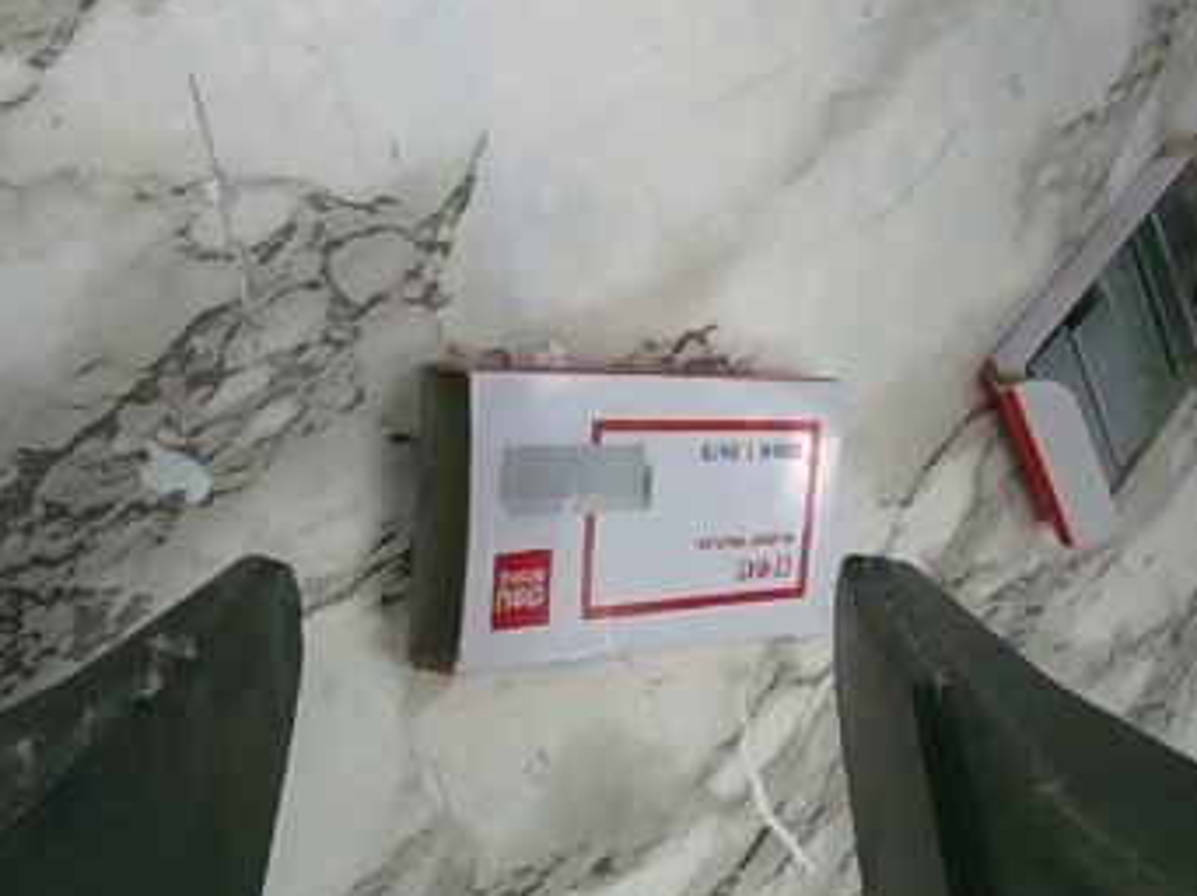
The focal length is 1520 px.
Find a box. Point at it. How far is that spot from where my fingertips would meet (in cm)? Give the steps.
Where the fingertips would meet: pixel (573, 591), depth ≈ 14.9 cm
Box: pixel (628, 495), depth ≈ 20.5 cm
Ahead = object depth − fingertip depth = 20.5 − 14.9 = 5.6 cm
Right of the fingertips ≈ 0.5 cm
Down from the fingertips ≈ -0.6 cm
Total distance = √(ahead² + right² + down²) = √(5.6² + 0.5² + (-0.6)²) = 5.7 cm
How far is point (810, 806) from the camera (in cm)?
25.2
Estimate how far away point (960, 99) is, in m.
0.261
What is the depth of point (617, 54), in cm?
21.1
